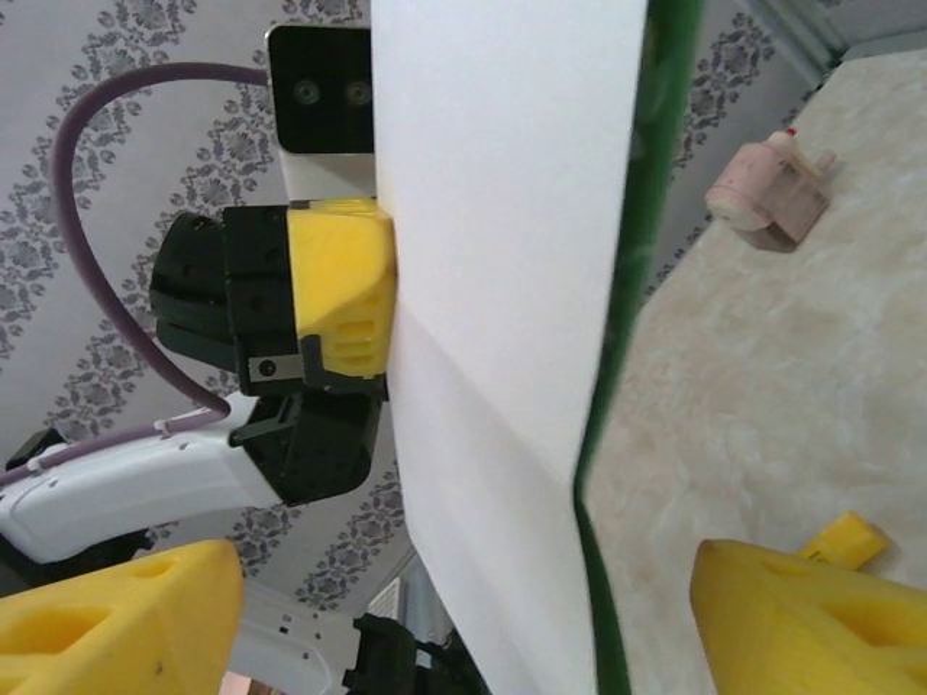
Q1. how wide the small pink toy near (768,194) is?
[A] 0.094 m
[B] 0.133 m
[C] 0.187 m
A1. A

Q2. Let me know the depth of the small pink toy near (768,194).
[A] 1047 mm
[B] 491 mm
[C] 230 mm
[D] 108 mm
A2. B

